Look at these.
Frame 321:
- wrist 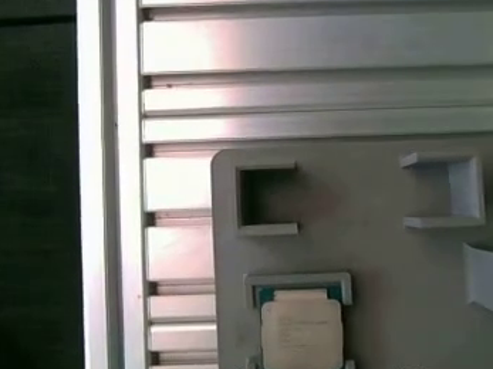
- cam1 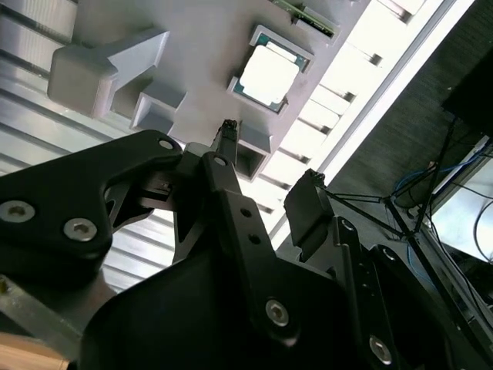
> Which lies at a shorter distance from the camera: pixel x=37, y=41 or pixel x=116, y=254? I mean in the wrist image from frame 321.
Pixel x=116, y=254
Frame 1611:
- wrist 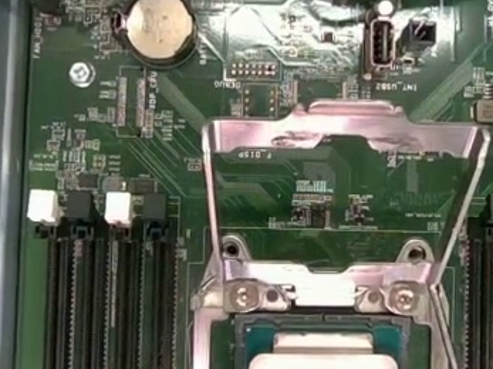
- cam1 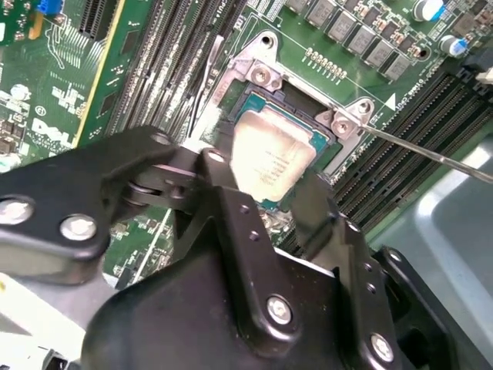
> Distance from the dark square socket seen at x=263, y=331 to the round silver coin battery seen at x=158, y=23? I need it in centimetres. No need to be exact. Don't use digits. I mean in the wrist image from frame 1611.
Ten centimetres
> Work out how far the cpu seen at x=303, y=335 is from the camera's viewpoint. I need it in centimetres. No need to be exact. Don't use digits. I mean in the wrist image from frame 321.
Thirty centimetres
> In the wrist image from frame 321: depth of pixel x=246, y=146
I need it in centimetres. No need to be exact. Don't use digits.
Thirty-three centimetres
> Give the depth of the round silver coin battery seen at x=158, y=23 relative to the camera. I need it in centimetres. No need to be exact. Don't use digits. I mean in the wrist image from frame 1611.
Seventeen centimetres
